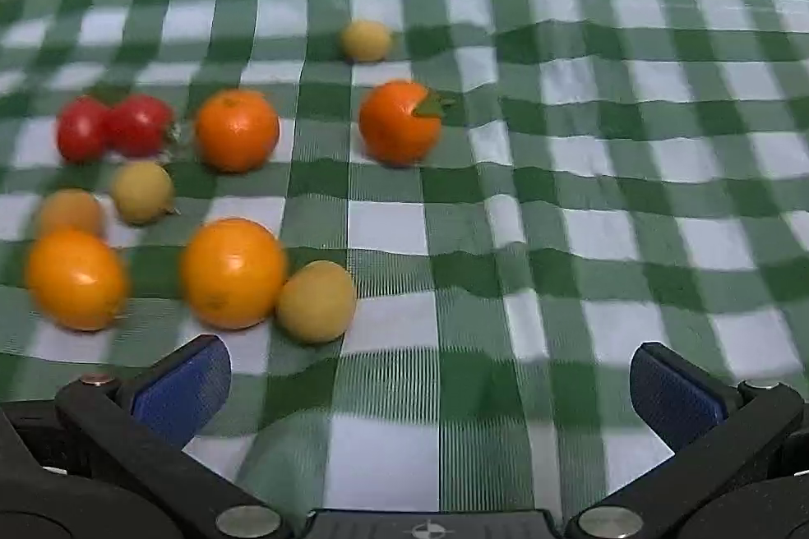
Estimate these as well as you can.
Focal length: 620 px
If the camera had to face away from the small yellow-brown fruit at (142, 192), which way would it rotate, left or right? right
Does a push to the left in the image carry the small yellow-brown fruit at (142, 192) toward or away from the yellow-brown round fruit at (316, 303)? away from
